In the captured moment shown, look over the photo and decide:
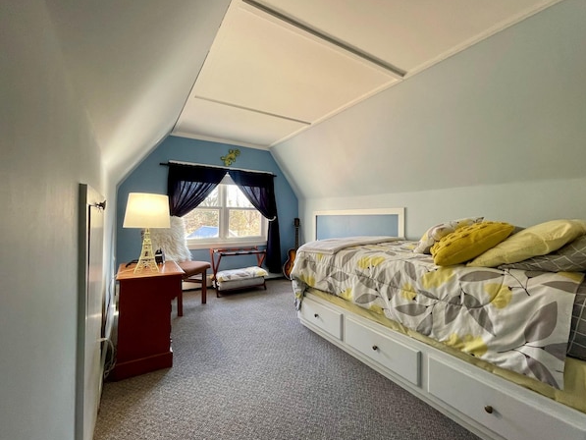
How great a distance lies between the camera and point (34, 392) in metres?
0.54

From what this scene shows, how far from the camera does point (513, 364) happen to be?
3.95 feet

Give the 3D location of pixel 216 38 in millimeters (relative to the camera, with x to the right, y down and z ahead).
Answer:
(-522, -1238, 1789)

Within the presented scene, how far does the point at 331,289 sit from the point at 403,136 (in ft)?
5.69

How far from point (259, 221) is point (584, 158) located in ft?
13.5

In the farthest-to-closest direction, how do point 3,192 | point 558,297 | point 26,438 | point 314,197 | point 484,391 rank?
1. point 314,197
2. point 484,391
3. point 558,297
4. point 26,438
5. point 3,192

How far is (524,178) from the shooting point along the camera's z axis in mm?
2217

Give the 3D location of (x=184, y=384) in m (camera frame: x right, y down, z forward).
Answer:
(-0.75, 1.13, 1.84)

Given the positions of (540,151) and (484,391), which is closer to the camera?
(484,391)

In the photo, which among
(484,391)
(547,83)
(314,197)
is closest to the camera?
(484,391)

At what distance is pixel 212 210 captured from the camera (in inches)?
174

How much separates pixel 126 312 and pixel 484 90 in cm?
310

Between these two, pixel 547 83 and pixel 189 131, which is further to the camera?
pixel 189 131

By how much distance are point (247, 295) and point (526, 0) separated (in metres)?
3.87

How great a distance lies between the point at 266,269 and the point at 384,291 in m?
3.16

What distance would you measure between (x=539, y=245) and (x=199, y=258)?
399 cm

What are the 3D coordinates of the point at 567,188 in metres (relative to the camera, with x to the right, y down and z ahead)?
(2.14, -0.25, 2.00)

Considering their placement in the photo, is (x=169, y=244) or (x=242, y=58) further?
(x=169, y=244)

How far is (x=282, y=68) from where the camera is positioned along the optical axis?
2.14m

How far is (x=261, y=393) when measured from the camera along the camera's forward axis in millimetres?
1741

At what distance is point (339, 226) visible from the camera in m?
4.26

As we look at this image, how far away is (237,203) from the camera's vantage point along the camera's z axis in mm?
4612

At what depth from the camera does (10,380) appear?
0.43m
